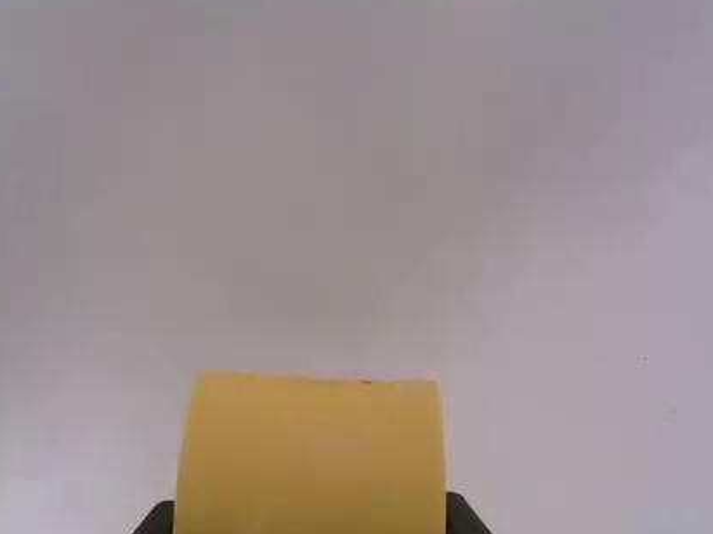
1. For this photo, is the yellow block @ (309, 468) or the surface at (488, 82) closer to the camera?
The yellow block @ (309, 468) is closest.
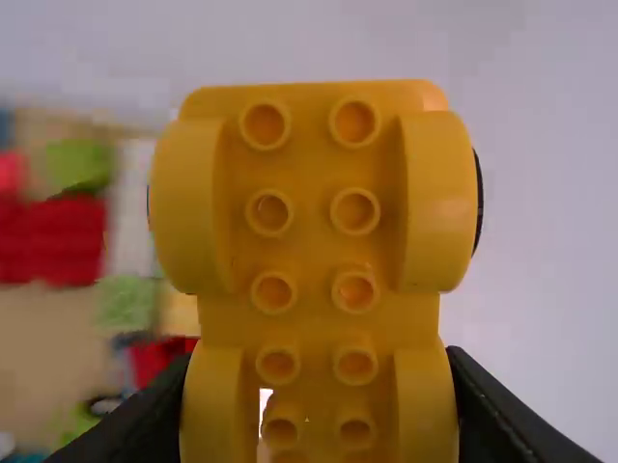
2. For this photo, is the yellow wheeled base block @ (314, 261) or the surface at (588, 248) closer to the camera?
The yellow wheeled base block @ (314, 261) is closest.
